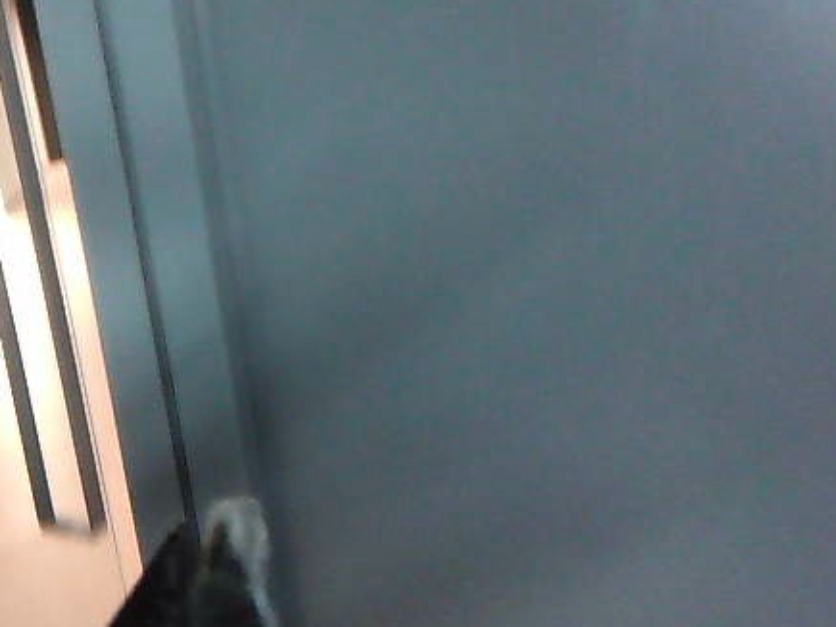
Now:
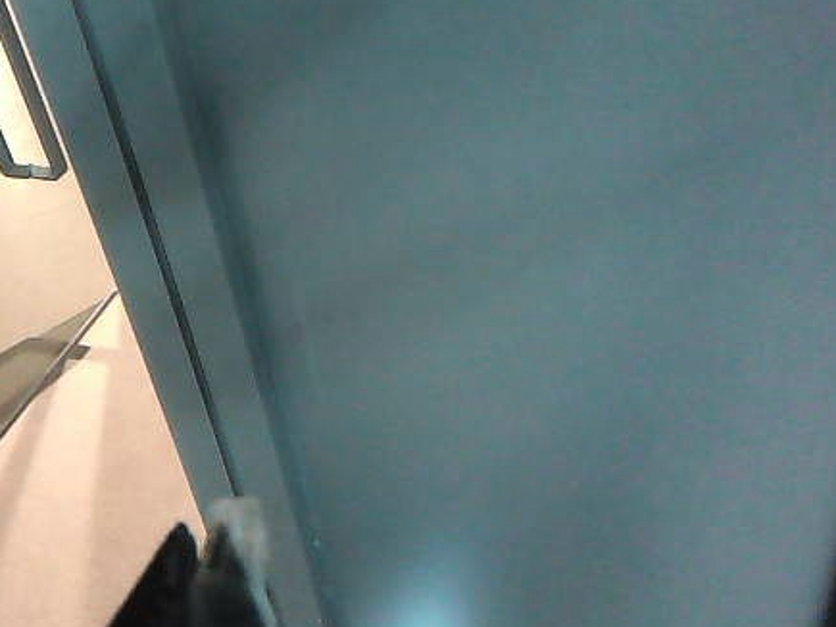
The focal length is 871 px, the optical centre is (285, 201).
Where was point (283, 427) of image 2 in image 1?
out of view
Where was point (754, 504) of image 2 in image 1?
out of view
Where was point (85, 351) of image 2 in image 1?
out of view
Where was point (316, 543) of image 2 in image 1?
out of view
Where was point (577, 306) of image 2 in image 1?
out of view
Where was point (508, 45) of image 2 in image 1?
[572, 624]
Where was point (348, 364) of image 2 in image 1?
out of view
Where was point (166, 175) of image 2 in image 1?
out of view
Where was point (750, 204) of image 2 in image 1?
out of view
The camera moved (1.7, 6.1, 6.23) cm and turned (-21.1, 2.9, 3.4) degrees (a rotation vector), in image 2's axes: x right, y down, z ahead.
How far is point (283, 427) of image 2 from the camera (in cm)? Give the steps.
Same point in image 1: out of view, so can't triangulate
Depth ≈ 35.2 cm
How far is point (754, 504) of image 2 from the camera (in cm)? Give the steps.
Same point in image 1: out of view, so can't triangulate
Depth ≈ 30.7 cm
